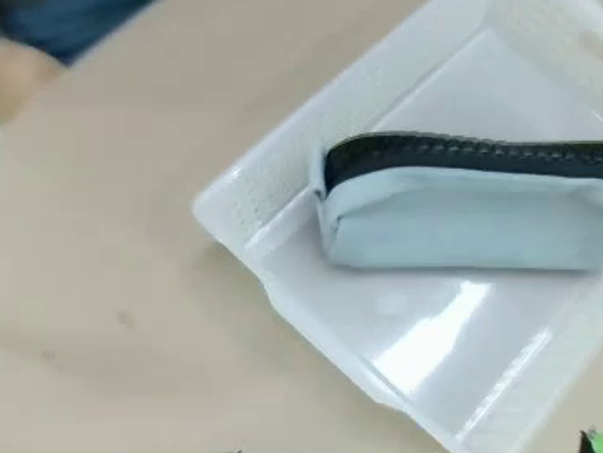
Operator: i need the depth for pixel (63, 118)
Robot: That's 42.6 cm.
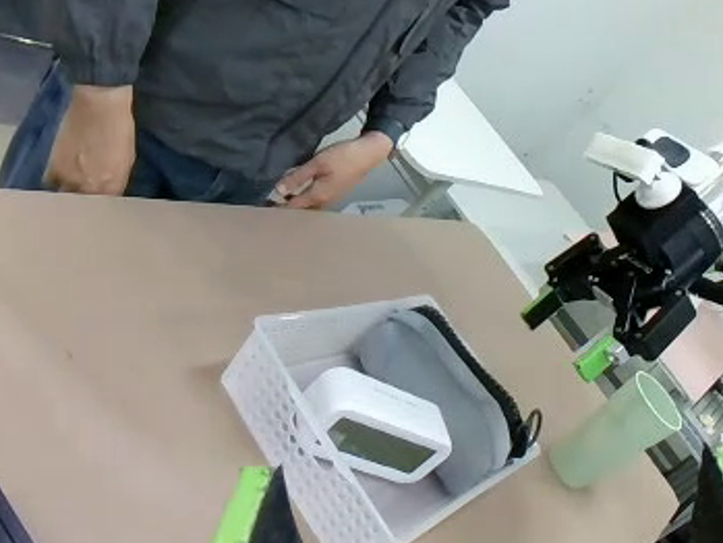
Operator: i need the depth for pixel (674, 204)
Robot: That's 53.4 cm.
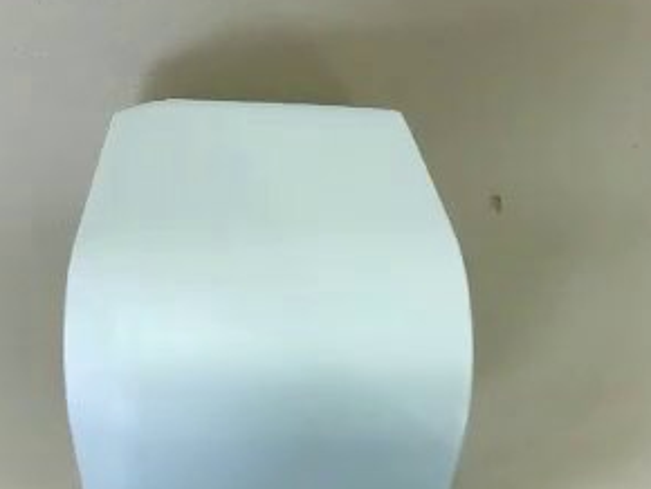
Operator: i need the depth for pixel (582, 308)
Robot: That's 15.8 cm.
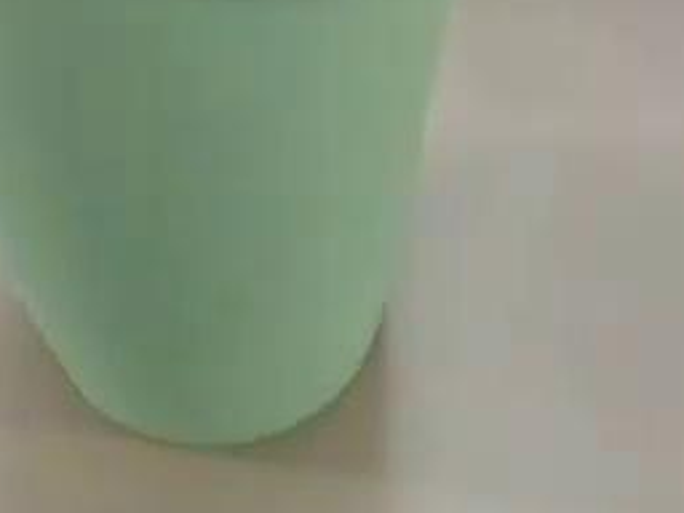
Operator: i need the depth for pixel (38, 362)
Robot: That's 17.2 cm.
